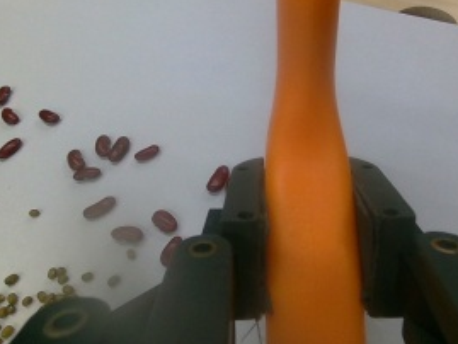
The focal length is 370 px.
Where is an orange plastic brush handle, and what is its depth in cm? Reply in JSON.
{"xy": [315, 321], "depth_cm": 7.2}
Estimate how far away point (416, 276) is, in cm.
6.7
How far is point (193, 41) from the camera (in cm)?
26.6
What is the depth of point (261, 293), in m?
0.08
